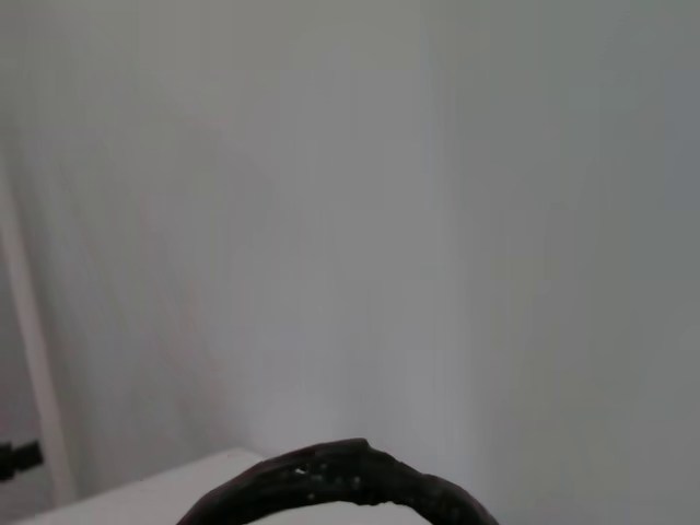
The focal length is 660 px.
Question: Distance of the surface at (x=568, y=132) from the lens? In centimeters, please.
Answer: Maybe 41.4 centimeters.

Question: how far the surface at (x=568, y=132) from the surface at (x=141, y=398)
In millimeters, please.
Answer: Somewhere around 837 millimeters.

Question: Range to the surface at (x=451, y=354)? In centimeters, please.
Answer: Around 52.4 centimeters.

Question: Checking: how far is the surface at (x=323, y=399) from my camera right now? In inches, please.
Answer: The camera is 26.2 inches from the surface at (x=323, y=399).

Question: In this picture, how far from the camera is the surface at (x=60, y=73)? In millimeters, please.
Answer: It's roughly 1005 millimeters from the lens.

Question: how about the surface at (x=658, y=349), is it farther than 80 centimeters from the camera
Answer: no

